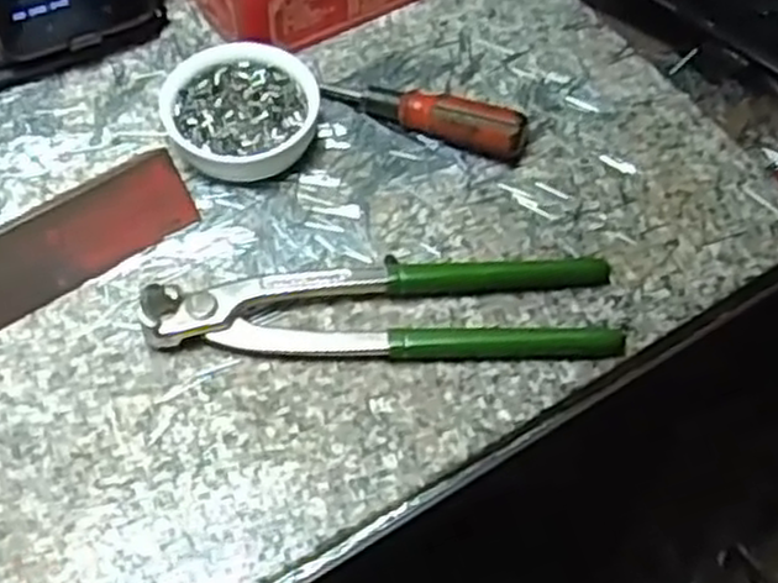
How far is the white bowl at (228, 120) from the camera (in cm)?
44.2
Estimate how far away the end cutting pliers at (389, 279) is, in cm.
39.9
